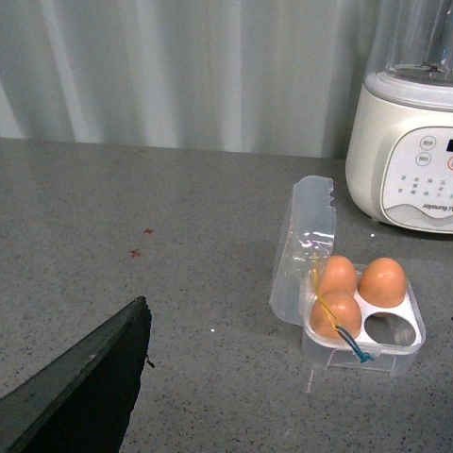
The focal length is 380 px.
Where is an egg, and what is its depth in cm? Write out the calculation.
Location: (381, 287)
Endpoints: (377, 306), (391, 258)
Size in pixels = √((391 − 377)² + (306 − 258)²) = 50 px
Real size ≈ 4.6 cm
Distance from the camera = focal length × real size / size in pixels = 380 × 4.6 / 50 = 35.0 cm
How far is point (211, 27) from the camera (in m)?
0.61
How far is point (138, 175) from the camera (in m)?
0.63
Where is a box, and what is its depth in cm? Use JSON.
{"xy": [393, 337], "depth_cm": 31.6}
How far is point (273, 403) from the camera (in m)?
0.28
